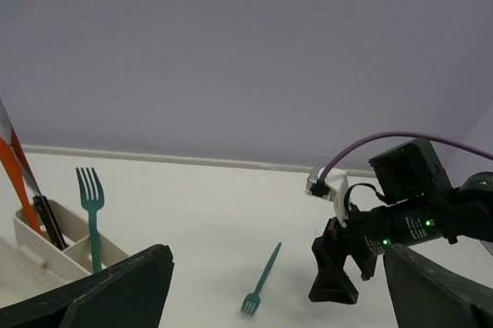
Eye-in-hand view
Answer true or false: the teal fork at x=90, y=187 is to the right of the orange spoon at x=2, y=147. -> True.
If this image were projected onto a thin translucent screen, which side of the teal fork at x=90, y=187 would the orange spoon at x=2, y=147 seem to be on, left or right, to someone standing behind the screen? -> Right.
